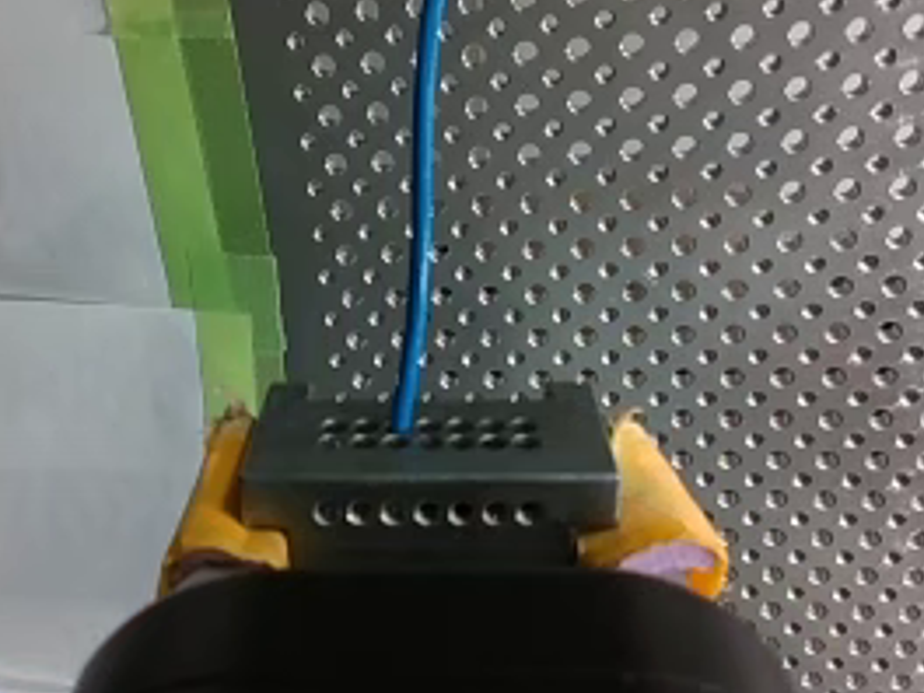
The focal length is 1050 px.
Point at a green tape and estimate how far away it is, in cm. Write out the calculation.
Pixel: (176, 155)
Endpoints: (137, 144), (247, 126)
Size in pixels = sqrt((247 - 137)^2 + (144 - 126)^2) = 111 px
Actual size ≈ 4.9 cm
Distance from the camera = focal length * actual size / size in pixels = 1050 * 4.9 / 111 = 46.4 cm
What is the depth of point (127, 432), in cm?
51.0
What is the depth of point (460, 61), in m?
0.409
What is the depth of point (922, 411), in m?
0.439
